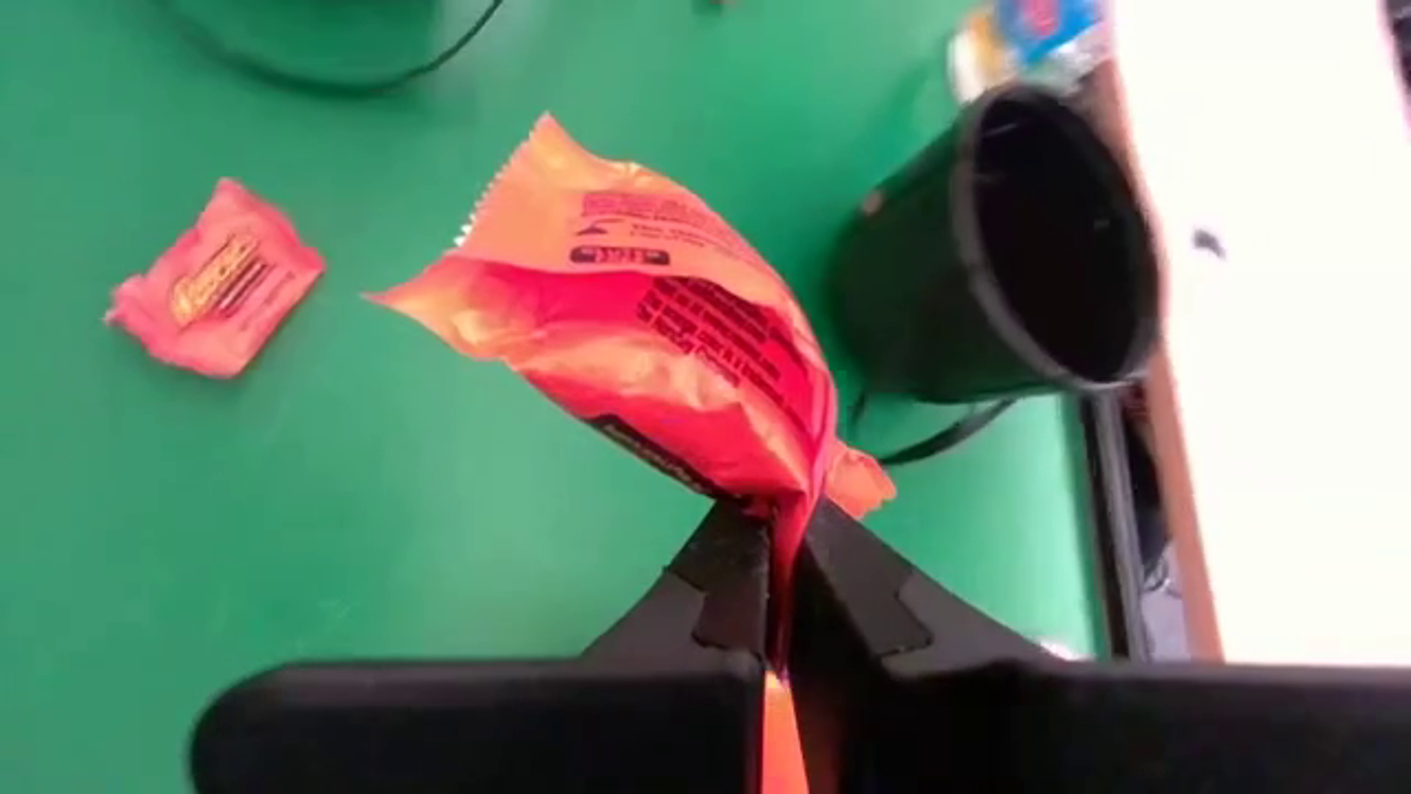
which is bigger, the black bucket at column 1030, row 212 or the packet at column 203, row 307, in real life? black bucket
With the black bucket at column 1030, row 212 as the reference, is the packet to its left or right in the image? left
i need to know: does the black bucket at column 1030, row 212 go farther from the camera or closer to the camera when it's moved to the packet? closer
